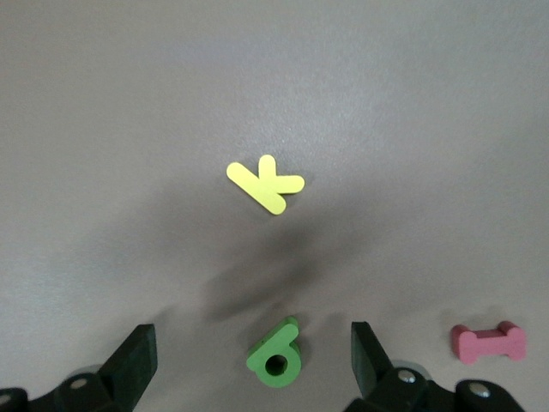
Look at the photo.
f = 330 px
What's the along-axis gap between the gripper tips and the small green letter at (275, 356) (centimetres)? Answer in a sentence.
Along the tool axis, the small green letter at (275, 356) sits beyond the tool tip by 0.7 cm.
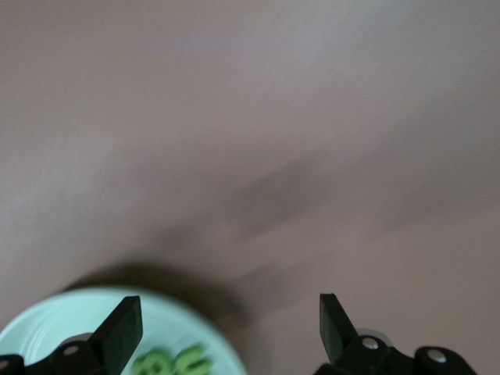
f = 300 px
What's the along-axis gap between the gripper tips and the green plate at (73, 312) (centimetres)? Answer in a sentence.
Along the tool axis, the green plate at (73, 312) sits beyond the tool tip by 6.0 cm.
